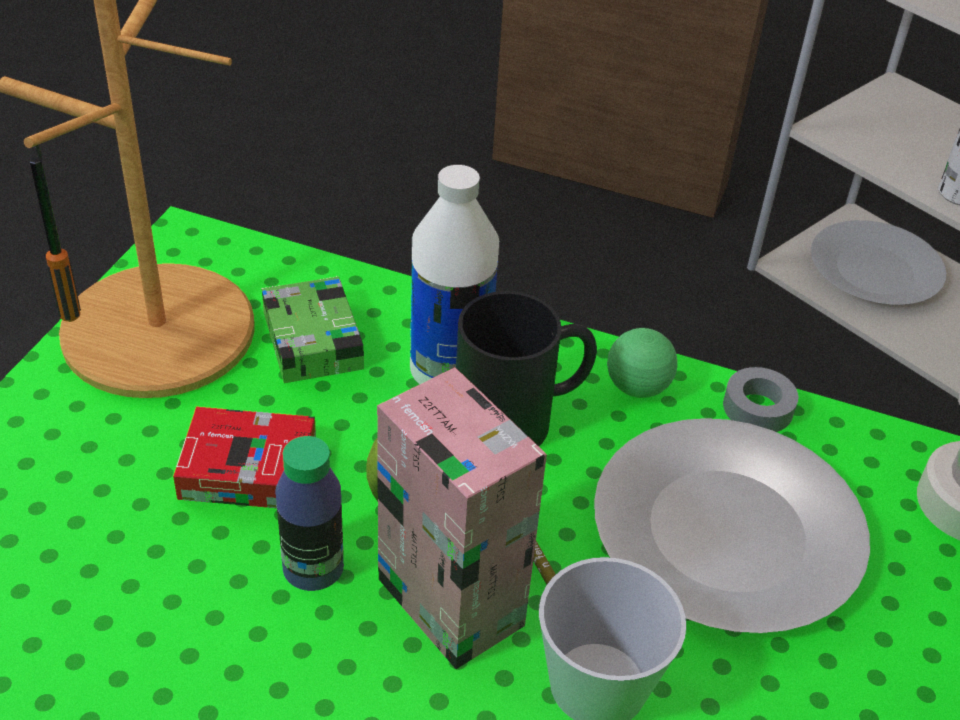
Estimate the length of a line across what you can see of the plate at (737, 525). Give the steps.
True span: about 20.0 cm
Endpoints: (631, 440), (839, 606)
Span in pixels = sqrt((839 - 631)^2 + (606 - 440)^2) = 266 px
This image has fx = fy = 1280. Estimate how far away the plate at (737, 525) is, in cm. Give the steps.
Depth = focal length * true span / span in pixels = 1280 * 20.0 / 266 = 96.2 cm
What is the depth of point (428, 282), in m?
0.968
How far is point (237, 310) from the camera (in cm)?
108.2
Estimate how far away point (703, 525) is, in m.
0.949
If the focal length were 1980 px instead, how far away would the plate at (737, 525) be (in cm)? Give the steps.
Depth = focal length * true span / span in pixels = 1980 * 20.0 / 266 = 148.9 cm
